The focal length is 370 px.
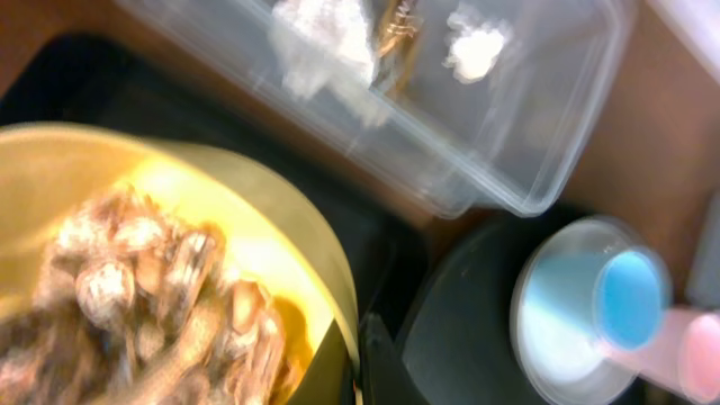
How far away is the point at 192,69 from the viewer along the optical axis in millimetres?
254

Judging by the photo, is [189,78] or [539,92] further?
[539,92]

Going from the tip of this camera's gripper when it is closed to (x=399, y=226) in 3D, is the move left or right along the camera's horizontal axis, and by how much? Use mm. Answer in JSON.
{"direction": "right", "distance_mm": 32}

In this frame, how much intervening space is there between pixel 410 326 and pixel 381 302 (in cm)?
3.5

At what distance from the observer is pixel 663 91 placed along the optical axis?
1.540 ft

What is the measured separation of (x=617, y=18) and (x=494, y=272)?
0.23m

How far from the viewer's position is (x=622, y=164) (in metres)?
0.43

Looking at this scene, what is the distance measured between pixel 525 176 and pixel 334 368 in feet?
0.78

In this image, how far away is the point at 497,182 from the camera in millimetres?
230

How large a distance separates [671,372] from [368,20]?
0.39 meters

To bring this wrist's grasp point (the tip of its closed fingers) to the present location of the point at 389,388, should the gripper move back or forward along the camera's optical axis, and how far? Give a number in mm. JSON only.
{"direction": "back", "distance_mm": 36}

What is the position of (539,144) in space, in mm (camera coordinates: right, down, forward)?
(136, -45, 276)

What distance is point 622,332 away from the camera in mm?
286

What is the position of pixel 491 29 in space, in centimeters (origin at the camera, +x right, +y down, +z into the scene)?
(11.7, -15.6, 32.4)

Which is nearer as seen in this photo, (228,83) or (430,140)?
(430,140)

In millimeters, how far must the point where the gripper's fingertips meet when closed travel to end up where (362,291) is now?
205

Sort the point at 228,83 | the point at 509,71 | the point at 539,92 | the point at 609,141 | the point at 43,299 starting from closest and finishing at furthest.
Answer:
the point at 43,299 < the point at 228,83 < the point at 539,92 < the point at 509,71 < the point at 609,141

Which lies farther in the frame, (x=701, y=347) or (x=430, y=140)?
(x=701, y=347)

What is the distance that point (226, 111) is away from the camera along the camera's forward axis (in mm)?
250

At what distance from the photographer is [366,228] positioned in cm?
29.9

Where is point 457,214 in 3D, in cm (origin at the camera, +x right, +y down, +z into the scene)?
(8.9, 0.9, 33.5)

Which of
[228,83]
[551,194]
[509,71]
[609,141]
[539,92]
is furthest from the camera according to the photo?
[609,141]

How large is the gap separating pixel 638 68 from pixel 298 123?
44.4 centimetres

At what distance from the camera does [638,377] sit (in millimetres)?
422

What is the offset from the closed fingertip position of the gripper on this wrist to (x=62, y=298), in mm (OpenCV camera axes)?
(-96, -3, 22)

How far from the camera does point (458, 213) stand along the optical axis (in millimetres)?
336

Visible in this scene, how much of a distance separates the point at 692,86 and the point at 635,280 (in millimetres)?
375
